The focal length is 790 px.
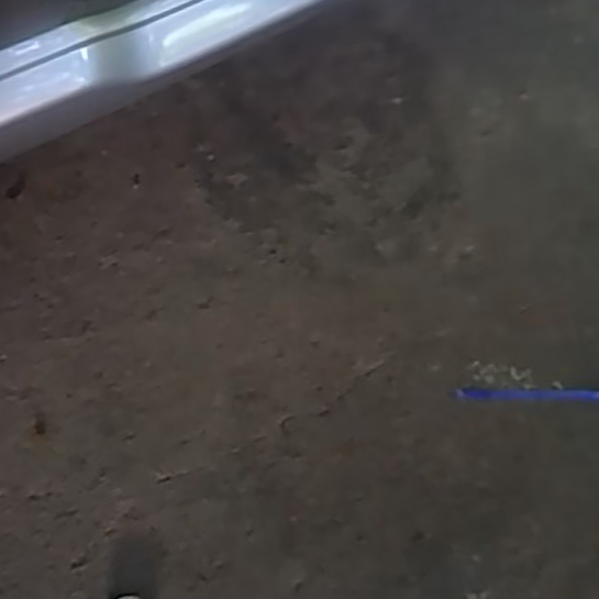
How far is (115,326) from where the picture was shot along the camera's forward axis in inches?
27.18

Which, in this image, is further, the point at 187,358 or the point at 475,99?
the point at 475,99

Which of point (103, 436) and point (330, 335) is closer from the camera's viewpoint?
point (103, 436)

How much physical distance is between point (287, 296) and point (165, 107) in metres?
0.244

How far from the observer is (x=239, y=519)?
0.640 metres

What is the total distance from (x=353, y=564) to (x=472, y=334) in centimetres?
23.7

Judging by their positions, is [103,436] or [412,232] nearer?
[103,436]

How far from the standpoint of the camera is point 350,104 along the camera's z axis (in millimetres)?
844

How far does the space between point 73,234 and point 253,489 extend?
29.0 centimetres

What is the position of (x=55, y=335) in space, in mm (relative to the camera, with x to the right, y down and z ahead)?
(-216, 32, 676)

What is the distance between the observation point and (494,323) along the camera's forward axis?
76.2 centimetres

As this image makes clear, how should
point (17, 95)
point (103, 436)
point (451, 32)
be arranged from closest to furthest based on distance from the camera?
1. point (17, 95)
2. point (103, 436)
3. point (451, 32)

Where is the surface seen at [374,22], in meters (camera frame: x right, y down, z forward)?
(0.075, -0.299, 0.888)

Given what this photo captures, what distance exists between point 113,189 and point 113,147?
0.048 meters

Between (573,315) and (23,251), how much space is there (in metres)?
0.509

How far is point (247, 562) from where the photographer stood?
2.055 ft

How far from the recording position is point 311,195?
793 millimetres

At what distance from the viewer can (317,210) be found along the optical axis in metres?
0.784

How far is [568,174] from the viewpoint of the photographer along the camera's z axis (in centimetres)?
84.8

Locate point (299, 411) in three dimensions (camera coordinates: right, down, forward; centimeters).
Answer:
(-0.3, 9.7, 69.3)

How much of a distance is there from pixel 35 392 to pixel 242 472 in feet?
0.617

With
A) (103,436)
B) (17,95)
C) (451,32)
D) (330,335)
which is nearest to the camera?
(17,95)

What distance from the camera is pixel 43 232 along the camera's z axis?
2.373 feet
